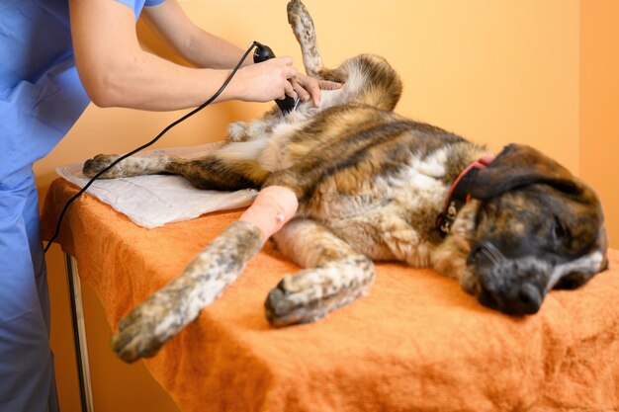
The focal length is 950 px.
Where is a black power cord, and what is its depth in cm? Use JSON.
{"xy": [150, 142], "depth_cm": 165.4}
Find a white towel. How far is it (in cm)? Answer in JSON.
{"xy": [159, 193], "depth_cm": 158.8}
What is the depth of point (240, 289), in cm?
116.6
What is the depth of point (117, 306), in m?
1.355
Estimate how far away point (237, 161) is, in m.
1.677
